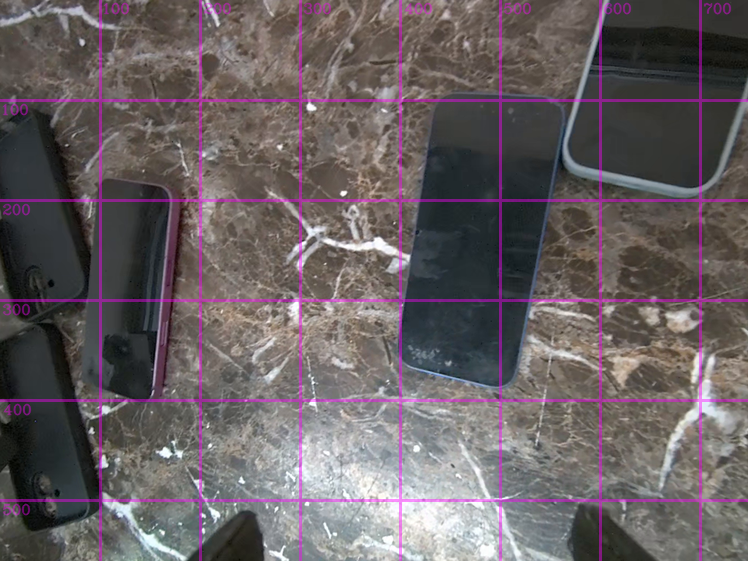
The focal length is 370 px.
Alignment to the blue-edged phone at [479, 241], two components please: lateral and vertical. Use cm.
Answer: 3.6 centimeters to the right, then 3.3 centimeters up
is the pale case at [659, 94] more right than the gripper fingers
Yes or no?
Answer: Yes
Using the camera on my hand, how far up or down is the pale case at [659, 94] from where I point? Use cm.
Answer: 10.0 centimeters up
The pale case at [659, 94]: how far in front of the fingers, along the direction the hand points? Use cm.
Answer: 14.3 centimeters
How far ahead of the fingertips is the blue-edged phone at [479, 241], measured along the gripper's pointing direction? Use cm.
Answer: 13.7 centimeters
